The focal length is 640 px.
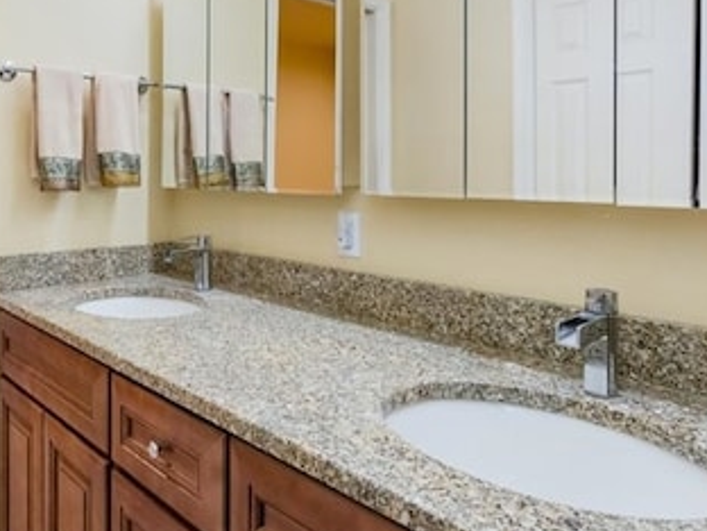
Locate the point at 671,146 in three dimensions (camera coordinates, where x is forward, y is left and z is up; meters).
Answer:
(1.11, -0.49, 0.20)

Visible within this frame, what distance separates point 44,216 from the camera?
1774mm

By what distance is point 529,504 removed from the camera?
0.76 meters

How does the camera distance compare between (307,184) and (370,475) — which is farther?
(307,184)

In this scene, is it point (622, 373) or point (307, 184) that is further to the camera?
point (307, 184)

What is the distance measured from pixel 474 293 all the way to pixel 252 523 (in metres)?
0.66

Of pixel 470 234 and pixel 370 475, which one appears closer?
pixel 370 475

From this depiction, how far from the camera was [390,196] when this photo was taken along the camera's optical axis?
1.50 meters

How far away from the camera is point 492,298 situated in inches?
53.3

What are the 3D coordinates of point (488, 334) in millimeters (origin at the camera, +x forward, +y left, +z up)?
(1366, -251, -127)

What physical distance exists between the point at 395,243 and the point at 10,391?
1.08m

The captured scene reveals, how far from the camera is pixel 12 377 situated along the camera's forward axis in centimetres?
161

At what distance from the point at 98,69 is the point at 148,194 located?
1.47 feet

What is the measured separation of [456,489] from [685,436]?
0.38 meters

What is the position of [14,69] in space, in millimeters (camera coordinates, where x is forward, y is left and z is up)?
(1615, 960, 552)

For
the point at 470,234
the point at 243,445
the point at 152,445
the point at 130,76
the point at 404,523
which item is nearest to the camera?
the point at 404,523

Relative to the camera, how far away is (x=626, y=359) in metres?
1.20

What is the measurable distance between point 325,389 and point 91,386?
536mm

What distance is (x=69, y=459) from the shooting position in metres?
1.37

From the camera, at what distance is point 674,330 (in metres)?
1.16

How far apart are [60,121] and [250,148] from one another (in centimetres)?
56

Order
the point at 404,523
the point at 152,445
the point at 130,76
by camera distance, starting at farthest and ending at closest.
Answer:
the point at 130,76 > the point at 152,445 > the point at 404,523

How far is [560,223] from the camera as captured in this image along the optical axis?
1283mm
